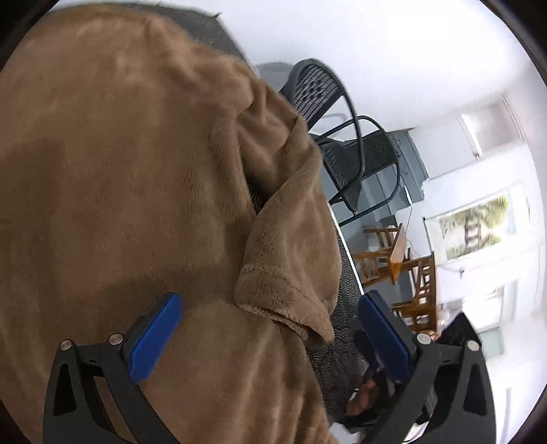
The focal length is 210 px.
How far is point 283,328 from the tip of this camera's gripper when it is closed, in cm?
4.0

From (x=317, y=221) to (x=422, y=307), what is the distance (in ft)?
4.561

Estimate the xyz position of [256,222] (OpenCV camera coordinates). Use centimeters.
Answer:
(-0.9, -0.8, 14.8)

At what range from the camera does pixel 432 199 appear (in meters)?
2.082

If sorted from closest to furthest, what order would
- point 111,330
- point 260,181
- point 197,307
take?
point 111,330
point 197,307
point 260,181

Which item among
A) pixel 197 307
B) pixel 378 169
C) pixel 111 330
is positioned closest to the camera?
pixel 111 330

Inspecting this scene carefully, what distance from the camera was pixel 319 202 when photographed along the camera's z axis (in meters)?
0.216

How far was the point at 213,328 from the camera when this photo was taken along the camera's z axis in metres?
0.114

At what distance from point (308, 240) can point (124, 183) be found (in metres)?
0.150

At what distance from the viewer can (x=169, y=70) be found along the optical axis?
0.140 metres

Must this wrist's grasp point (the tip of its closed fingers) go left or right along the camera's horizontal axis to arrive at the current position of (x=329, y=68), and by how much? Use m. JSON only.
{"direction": "right", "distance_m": 0.199}

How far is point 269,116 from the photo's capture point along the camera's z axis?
0.675 feet

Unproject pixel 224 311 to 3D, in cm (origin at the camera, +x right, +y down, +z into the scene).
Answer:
(-2.8, 4.9, 12.2)

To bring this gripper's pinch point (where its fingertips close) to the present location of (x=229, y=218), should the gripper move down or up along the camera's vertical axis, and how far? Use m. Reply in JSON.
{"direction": "up", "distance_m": 0.045}

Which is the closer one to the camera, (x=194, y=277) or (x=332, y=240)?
(x=194, y=277)

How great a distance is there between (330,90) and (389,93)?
757 millimetres

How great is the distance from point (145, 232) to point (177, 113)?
0.101 meters

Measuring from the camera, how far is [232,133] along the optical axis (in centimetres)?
14.8

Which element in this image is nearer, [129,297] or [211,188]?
[129,297]

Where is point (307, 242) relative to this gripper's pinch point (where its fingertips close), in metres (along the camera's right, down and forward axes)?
(0.032, -0.027, 0.050)

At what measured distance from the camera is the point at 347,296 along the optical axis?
249mm

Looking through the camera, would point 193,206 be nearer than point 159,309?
No

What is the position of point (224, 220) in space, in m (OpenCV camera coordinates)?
(-0.031, -0.008, 0.142)

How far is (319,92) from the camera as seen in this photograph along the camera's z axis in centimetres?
61.4

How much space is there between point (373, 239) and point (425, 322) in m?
1.090

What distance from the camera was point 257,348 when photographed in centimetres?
12.5

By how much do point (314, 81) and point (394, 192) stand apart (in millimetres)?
884
